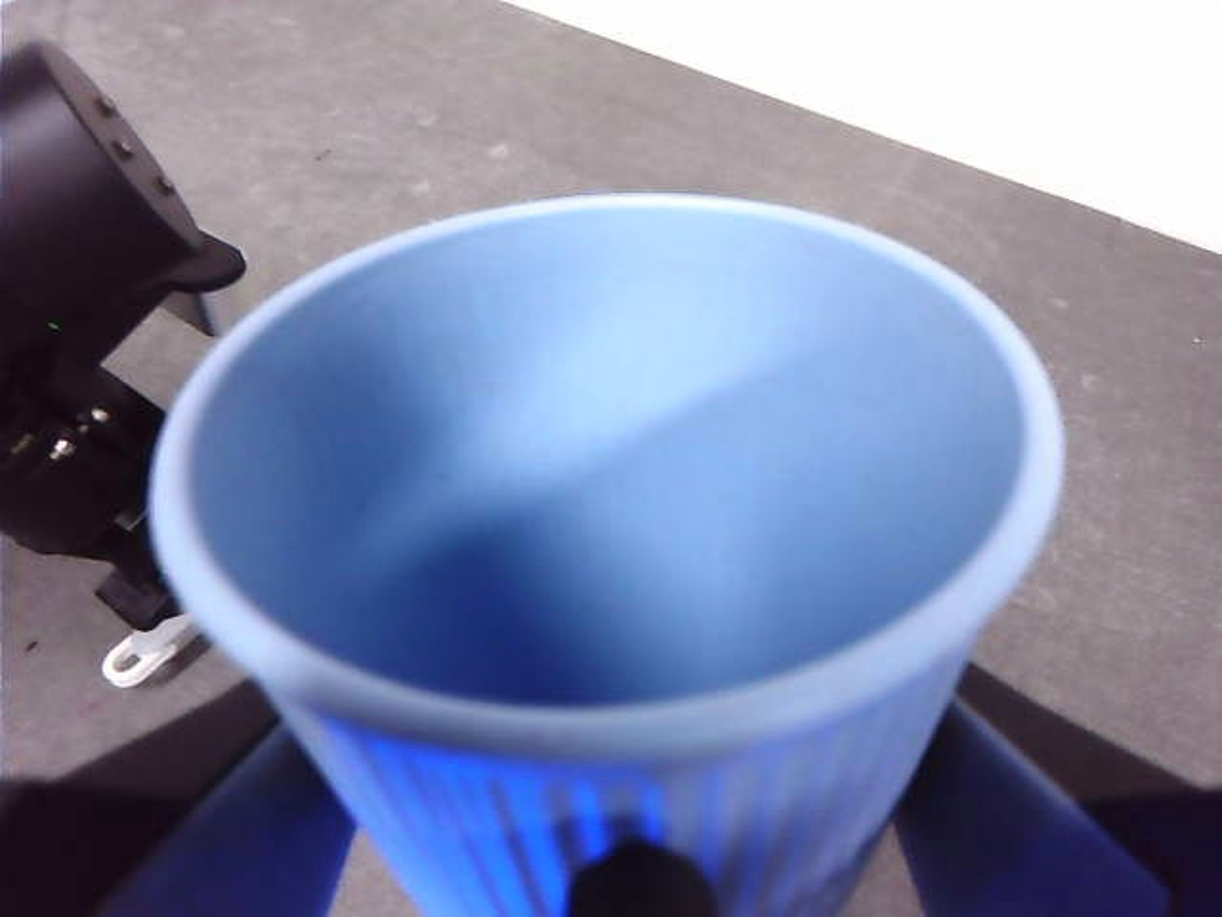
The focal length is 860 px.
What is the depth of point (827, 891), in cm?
9.1
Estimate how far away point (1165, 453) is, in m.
0.495
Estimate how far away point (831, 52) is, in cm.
65.0
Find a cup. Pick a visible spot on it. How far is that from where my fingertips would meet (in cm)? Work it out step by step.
Where the fingertips would meet: pixel (625, 622), depth ≈ 13.4 cm
Cup: pixel (608, 520), depth ≈ 13.8 cm
Forward = object depth - fingertip depth = 13.8 - 13.4 = 0.4 cm
Right of the fingertips ≈ -0.3 cm
Down from the fingertips ≈ -1.5 cm
Distance = √(forward² + right² + down²) = √(0.4² + (-0.3)² + (-1.5)²) = 1.6 cm
